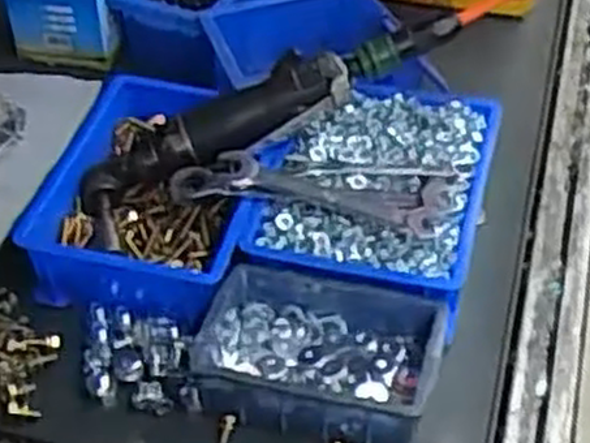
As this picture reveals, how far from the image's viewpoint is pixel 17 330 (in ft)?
2.21

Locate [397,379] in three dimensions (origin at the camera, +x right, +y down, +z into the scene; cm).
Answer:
(6.4, 9.9, 62.4)

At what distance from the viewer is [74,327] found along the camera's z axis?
676 millimetres

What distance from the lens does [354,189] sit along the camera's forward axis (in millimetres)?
694

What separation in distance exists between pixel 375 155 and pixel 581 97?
26.1 centimetres

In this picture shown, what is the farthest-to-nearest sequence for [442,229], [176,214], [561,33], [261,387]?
[561,33]
[176,214]
[442,229]
[261,387]

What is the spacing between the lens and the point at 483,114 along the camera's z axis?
0.75 meters

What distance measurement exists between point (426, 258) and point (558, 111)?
11.37 inches

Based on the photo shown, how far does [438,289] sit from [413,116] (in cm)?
17.1

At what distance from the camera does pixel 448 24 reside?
721 millimetres

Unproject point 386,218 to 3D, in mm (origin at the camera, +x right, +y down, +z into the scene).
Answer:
(59, -2, 661)

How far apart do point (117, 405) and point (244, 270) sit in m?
0.12

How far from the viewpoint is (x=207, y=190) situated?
0.69m

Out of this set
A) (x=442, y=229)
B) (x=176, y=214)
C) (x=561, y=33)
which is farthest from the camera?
(x=561, y=33)

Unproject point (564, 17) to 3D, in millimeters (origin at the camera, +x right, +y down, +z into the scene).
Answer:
(251, -190, 970)

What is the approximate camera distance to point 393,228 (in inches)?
25.88

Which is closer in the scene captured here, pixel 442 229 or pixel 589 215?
pixel 442 229

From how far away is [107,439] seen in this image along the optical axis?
62.4 centimetres

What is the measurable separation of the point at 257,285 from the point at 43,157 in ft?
0.90

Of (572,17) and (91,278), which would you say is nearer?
(91,278)

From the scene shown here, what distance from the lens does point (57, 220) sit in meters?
0.71

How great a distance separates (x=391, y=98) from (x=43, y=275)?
0.29m

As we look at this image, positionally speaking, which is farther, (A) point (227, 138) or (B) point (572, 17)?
(B) point (572, 17)
